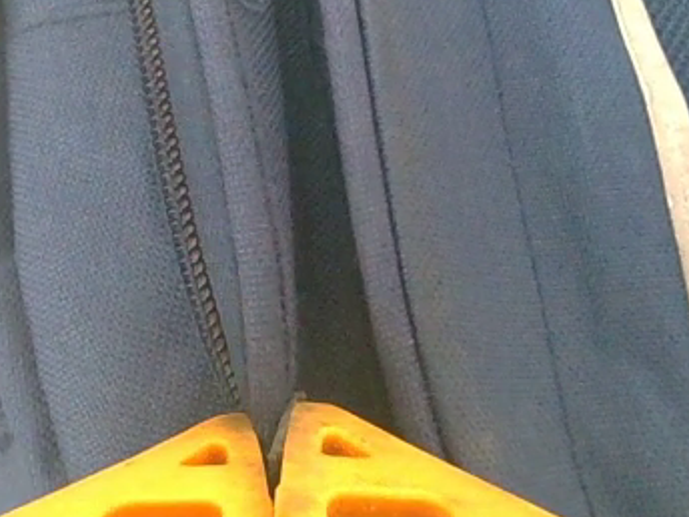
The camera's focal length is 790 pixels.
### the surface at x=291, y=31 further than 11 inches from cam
No.

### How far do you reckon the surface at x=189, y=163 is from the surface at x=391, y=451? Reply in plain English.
The straight-line distance between the surface at x=189, y=163 and the surface at x=391, y=451 is 1.8 inches.

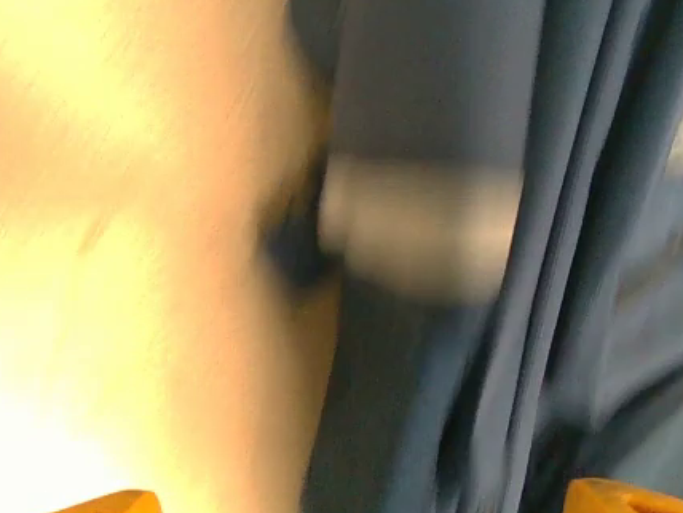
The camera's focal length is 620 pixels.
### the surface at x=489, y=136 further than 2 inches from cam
Yes.

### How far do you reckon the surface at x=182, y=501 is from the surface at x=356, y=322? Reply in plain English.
The straight-line distance between the surface at x=182, y=501 and the surface at x=356, y=322 is 2.9 inches.

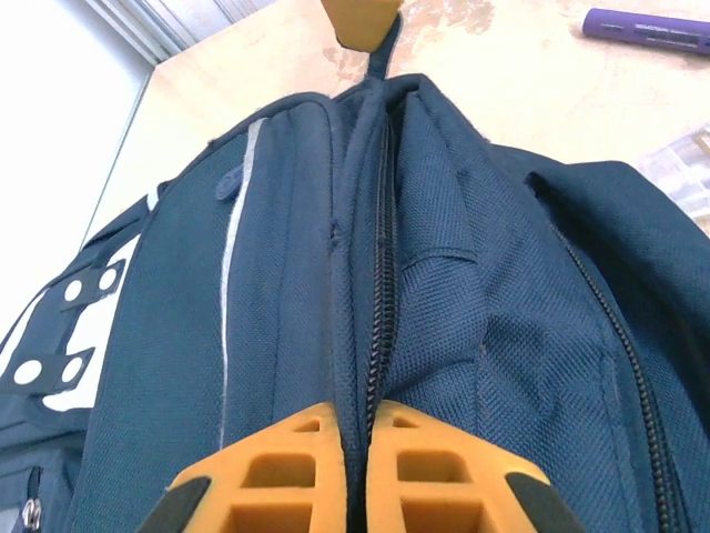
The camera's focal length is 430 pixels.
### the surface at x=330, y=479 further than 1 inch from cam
Yes.

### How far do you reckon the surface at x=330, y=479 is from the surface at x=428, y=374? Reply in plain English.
The straight-line distance between the surface at x=330, y=479 and the surface at x=428, y=374 is 1.6 inches.

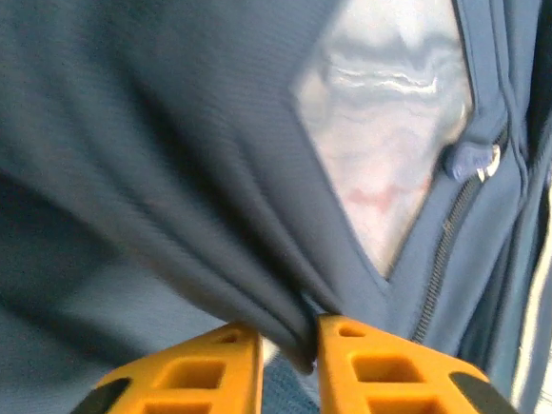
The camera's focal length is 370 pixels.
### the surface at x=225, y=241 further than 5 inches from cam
No.

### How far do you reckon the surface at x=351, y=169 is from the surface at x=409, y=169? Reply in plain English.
The straight-line distance between the surface at x=351, y=169 and the surface at x=409, y=169 is 2.2 inches.

